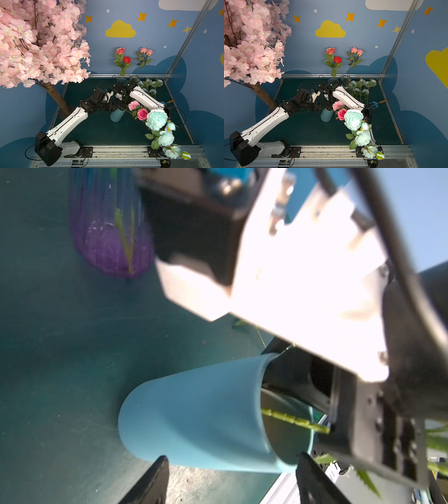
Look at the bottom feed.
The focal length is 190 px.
Which one is more distant from the lens: the spot at pixel x=248, y=227 or the spot at pixel x=95, y=345?
Options: the spot at pixel x=95, y=345 | the spot at pixel x=248, y=227
Answer: the spot at pixel x=95, y=345
Figure out the depth difference between the spot at pixel x=55, y=365 and the closer spot at pixel x=300, y=435
Options: 5.2 centimetres | 11.3 centimetres
Answer: 11.3 centimetres
Where along the depth axis is the spot at pixel x=119, y=279, counting from the camera?
Options: 30.0 centimetres | 15.7 centimetres
Answer: 30.0 centimetres
how far apart the spot at pixel x=55, y=365 and the spot at pixel x=77, y=429
Options: 1.8 centimetres | 16.0 centimetres | 3.7 centimetres | 7.7 centimetres
Answer: 7.7 centimetres
